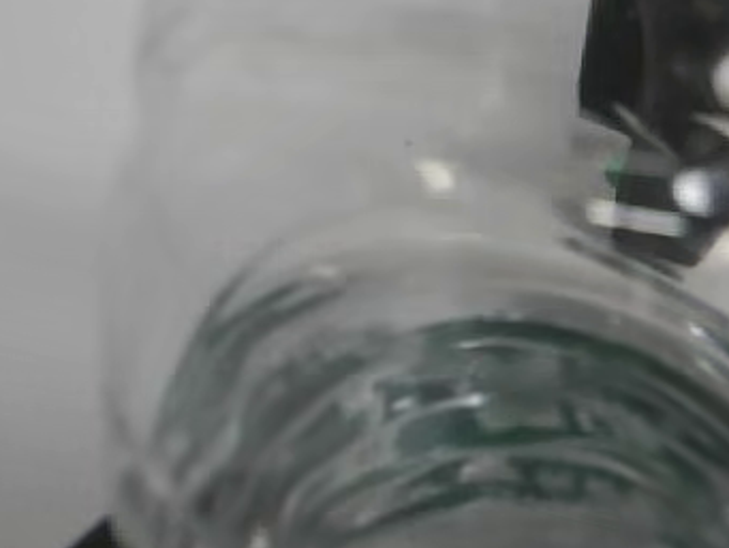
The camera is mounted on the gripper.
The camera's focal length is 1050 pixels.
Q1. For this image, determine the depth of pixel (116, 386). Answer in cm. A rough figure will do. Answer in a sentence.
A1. The range from the camera to pixel (116, 386) is 24 centimeters.

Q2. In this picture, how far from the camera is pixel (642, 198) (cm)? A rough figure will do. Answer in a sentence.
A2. The depth of pixel (642, 198) is 31 centimeters.

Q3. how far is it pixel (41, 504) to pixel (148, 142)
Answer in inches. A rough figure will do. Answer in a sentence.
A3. Between pixel (41, 504) and pixel (148, 142), the distance is 6 inches.

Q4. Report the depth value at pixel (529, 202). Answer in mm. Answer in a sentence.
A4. Pixel (529, 202) appears at a camera distance of 302 millimeters.

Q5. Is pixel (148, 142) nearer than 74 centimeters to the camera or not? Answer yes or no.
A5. Yes

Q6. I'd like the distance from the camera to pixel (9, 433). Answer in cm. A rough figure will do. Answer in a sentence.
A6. Relative to the camera, pixel (9, 433) sits at a depth of 22 centimeters.

